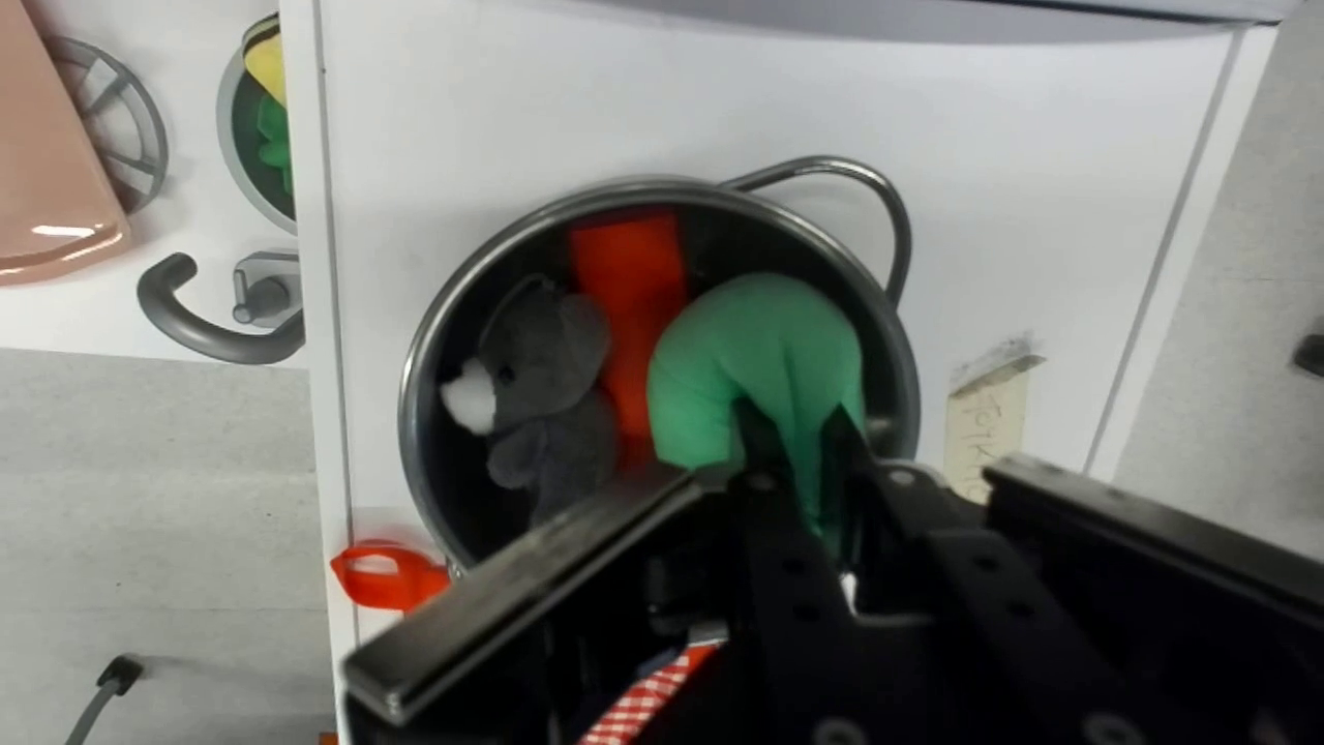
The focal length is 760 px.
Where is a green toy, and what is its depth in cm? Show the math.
Position in the image: (760, 343)
Endpoints: (649, 367), (862, 420)
Span in pixels = √((862 − 649)² + (420 − 367)²) = 219 px
Actual span ≈ 4.6 cm
Depth = focal length × actual span / span in pixels = 760 × 4.6 / 219 = 16.0 cm
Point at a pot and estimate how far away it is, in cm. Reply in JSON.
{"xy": [747, 236], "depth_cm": 17.5}
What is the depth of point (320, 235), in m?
0.211
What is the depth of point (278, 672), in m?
1.343
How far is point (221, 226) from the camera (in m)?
0.590
